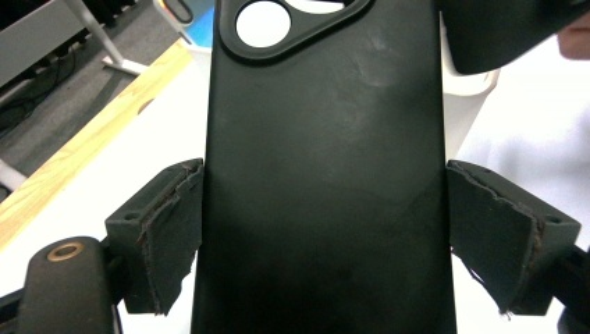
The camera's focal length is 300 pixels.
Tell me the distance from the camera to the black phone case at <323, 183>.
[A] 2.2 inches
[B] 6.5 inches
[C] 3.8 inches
[C]

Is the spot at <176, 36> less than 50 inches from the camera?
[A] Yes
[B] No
[B]

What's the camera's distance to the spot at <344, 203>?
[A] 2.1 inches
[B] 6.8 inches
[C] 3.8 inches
[C]

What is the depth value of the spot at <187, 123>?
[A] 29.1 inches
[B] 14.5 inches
[B]

